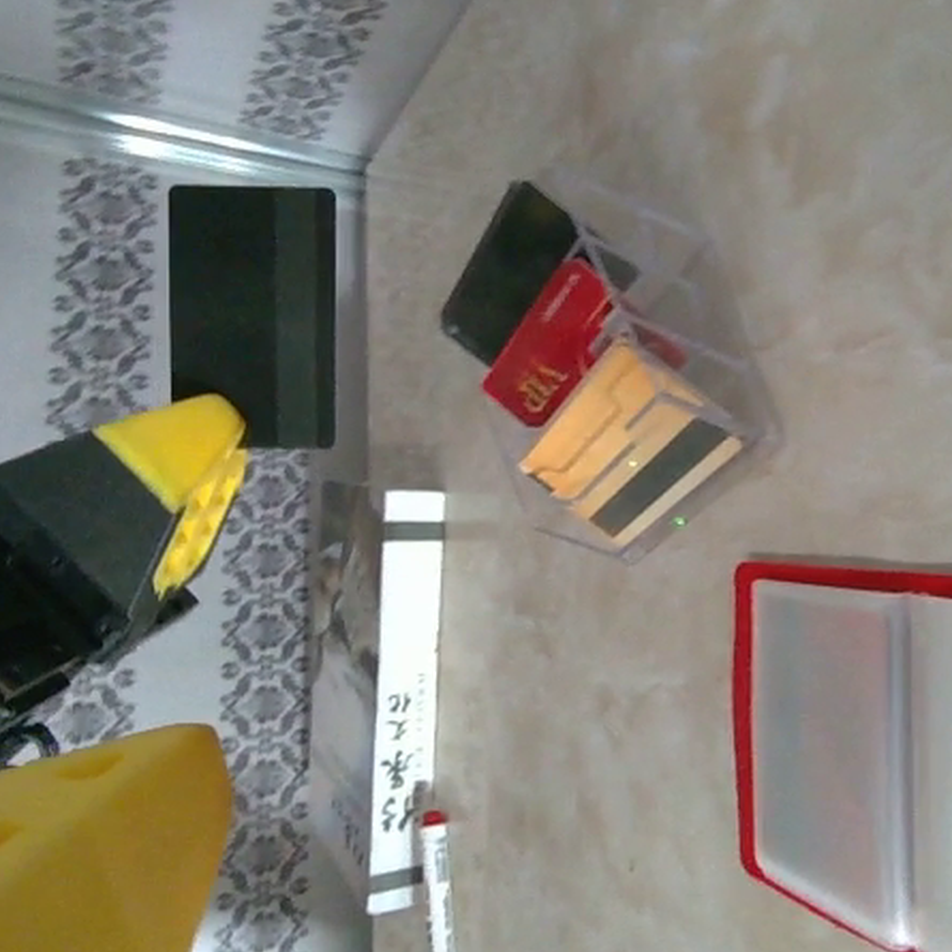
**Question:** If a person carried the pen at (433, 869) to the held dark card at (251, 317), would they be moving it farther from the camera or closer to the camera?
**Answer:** closer

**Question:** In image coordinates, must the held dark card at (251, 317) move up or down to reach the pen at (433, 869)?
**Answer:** down

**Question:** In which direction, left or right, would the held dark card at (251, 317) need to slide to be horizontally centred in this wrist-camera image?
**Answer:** right

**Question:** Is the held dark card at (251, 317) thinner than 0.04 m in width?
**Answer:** no

